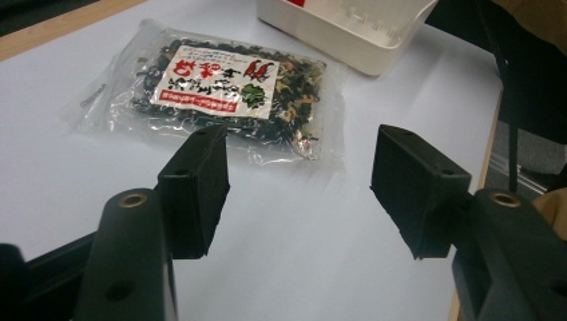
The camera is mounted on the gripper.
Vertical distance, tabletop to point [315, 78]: 0.7 in.
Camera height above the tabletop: 9.3 in.
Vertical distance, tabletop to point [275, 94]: 1.0 in.
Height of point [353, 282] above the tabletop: 0.0 in.
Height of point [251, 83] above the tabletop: 1.0 in.
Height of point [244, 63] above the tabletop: 1.0 in.
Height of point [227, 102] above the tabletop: 0.9 in.
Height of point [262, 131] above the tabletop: 0.8 in.
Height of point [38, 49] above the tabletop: 0.0 in.
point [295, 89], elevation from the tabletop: 0.9 in.
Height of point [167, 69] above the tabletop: 0.8 in.
